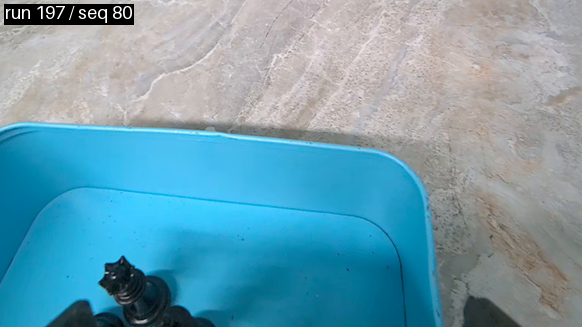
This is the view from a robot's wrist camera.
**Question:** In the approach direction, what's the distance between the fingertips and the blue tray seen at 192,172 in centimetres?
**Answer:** 8.0 centimeters

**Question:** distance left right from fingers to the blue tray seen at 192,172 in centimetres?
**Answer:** Left by 3.7 centimeters

